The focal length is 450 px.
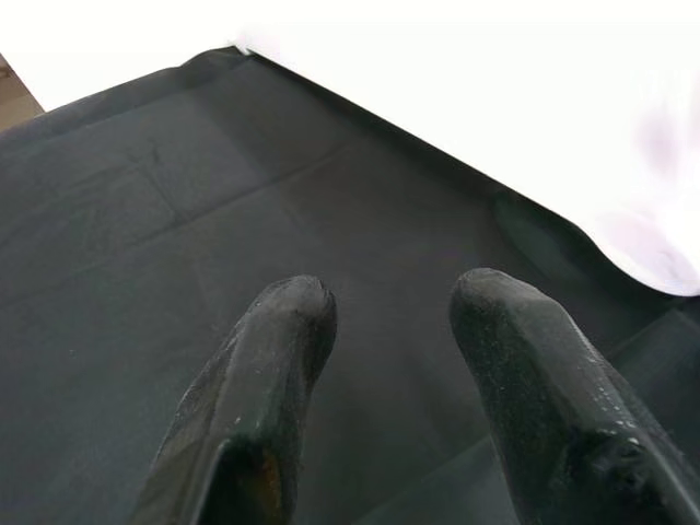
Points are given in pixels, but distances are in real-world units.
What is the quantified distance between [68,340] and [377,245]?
172mm

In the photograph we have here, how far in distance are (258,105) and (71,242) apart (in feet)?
0.592

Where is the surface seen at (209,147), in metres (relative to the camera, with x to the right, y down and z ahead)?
(-0.114, -0.090, 0.345)

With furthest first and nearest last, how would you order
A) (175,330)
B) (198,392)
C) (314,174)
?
(314,174), (175,330), (198,392)

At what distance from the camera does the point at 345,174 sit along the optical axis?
289mm

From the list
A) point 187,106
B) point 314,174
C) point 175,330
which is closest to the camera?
point 175,330

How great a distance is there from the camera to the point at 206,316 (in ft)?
0.756

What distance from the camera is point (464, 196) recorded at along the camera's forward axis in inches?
10.06

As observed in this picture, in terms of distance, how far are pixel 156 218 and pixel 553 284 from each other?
9.61 inches

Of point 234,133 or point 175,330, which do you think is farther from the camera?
point 234,133

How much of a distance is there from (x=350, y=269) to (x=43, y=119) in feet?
1.308

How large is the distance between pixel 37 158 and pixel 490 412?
1.462 ft

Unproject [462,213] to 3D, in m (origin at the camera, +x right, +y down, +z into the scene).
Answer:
(0.058, -0.027, 0.247)

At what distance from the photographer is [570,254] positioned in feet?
0.714

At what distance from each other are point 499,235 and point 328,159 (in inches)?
5.13

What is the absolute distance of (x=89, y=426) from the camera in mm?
198

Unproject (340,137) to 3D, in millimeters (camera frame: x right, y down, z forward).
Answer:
(-11, -90, 320)

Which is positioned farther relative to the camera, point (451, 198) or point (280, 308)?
point (451, 198)

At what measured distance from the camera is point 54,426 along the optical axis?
201mm

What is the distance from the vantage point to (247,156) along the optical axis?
0.326m

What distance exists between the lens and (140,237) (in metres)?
0.284

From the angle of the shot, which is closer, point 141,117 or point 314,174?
point 314,174

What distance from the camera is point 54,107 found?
47.2cm
